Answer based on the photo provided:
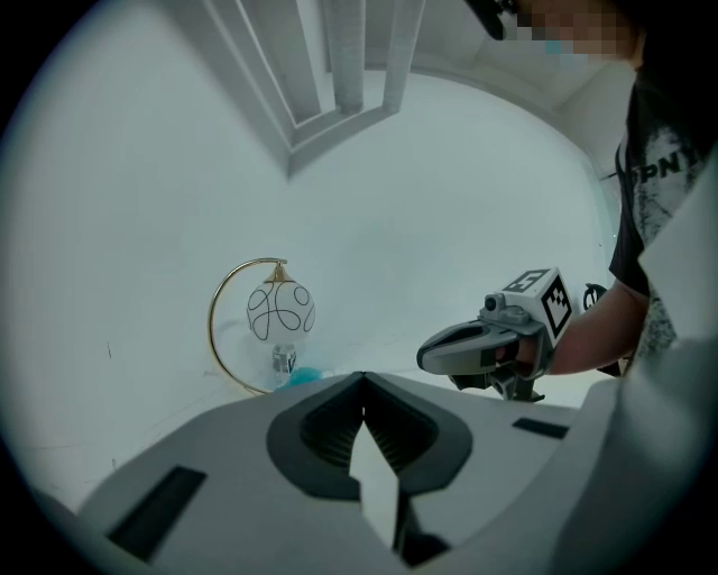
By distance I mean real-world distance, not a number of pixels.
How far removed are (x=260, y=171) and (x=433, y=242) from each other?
67.1 cm

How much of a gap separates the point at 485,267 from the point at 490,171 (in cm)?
52.2

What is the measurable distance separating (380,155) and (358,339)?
0.79 meters

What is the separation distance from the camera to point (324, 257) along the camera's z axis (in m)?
0.64

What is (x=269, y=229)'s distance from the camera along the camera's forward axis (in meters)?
0.52

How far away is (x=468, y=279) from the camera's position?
24.98 inches

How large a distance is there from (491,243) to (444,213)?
0.26 m

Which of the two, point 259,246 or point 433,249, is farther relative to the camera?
point 433,249

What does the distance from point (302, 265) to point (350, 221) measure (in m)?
0.26

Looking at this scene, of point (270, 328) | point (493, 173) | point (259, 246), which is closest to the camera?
point (270, 328)

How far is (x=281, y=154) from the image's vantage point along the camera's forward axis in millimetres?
547

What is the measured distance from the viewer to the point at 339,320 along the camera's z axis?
63.8 cm

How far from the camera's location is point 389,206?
63.5 centimetres

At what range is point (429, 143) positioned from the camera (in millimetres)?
631

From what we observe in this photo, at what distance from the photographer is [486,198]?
63.1 cm

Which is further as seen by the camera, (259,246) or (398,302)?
(398,302)

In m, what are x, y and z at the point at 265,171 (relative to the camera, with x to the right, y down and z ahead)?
(-0.316, -0.390, 0.456)

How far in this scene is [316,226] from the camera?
2.088 feet

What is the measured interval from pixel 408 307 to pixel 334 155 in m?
0.73

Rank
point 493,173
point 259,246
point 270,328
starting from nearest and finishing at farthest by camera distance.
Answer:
point 270,328
point 259,246
point 493,173

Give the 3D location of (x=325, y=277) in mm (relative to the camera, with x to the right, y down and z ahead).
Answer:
(-130, -38, 638)

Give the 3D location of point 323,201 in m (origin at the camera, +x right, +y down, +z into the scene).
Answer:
(-0.148, -0.352, 0.636)

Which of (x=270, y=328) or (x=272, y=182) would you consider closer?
(x=270, y=328)
